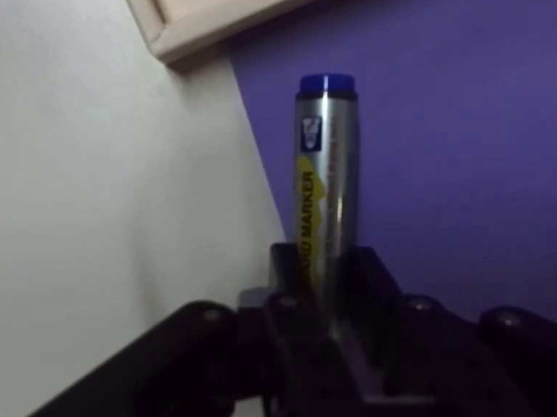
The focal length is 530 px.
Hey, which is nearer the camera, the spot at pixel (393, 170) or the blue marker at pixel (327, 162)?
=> blue marker at pixel (327, 162)
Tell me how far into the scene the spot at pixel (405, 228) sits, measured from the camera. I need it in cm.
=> 20.0
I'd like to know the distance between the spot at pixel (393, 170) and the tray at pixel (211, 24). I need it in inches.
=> 3.3
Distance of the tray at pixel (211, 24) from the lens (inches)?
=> 6.3
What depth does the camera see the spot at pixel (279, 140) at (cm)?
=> 19.1
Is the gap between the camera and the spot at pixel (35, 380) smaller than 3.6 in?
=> No
